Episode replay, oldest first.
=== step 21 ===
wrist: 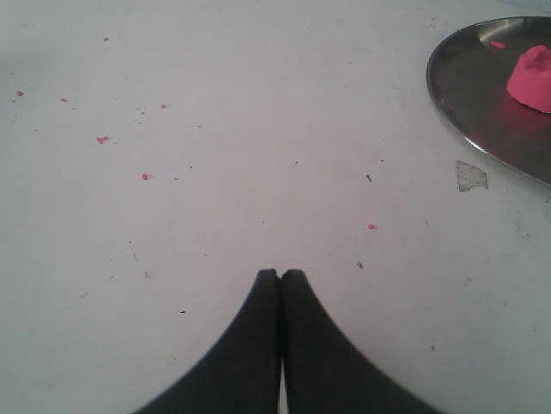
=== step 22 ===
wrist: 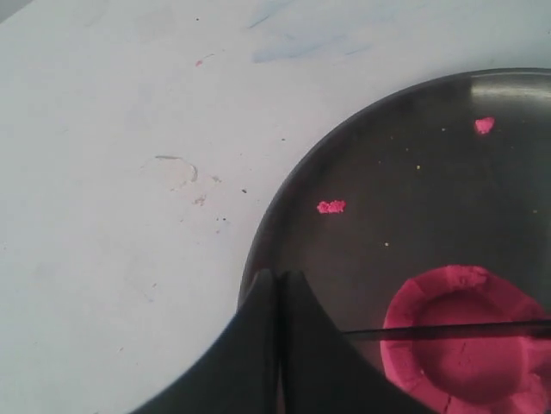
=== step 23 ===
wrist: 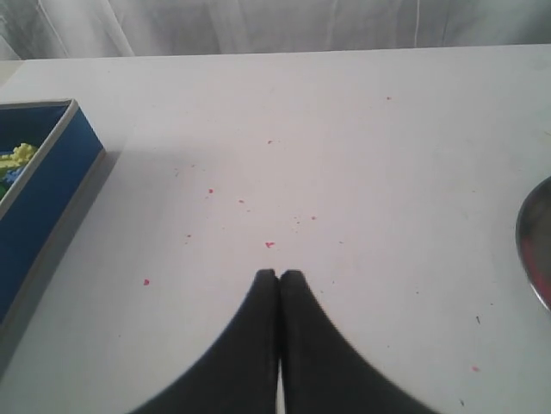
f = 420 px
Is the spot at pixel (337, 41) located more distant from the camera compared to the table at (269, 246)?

yes

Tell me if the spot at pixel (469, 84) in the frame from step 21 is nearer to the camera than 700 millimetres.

yes

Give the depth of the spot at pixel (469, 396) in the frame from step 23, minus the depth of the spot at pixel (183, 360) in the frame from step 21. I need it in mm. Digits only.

123

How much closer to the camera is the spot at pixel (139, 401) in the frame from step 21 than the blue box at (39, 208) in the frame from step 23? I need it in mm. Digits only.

276

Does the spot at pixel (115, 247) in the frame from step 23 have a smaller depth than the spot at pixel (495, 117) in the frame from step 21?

no

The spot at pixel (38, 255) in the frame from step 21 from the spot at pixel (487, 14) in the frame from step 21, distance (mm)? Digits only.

491

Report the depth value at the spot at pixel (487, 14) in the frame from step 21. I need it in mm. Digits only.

470

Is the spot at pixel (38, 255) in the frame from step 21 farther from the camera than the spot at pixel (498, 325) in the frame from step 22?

yes

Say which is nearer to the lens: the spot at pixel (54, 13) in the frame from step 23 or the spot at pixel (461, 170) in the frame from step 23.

spot at pixel (461, 170) in the frame from step 23

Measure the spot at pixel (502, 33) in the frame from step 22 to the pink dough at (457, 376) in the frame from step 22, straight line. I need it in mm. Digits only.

196

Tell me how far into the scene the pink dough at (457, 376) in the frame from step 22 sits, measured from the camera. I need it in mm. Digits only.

163

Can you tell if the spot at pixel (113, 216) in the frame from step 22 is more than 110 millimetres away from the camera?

yes

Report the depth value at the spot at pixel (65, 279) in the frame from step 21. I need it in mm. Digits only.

253

